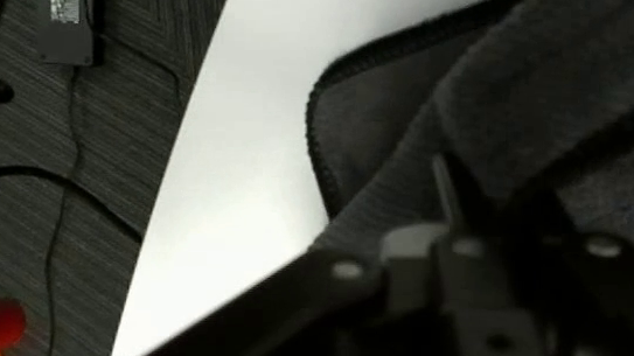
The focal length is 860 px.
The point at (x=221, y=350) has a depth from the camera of 0.10 meters.
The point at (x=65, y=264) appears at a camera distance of 1.36 meters.
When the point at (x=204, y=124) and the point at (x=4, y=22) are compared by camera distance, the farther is the point at (x=4, y=22).
